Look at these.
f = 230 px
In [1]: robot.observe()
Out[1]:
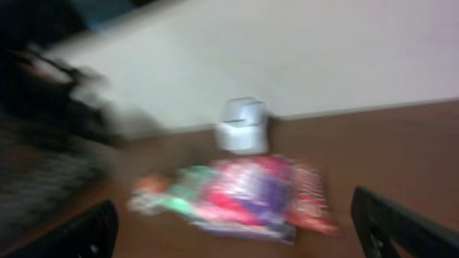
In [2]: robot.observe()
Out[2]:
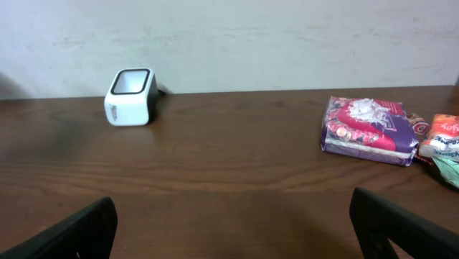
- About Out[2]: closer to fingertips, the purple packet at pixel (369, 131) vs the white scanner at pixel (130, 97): purple packet
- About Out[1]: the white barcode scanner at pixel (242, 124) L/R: right
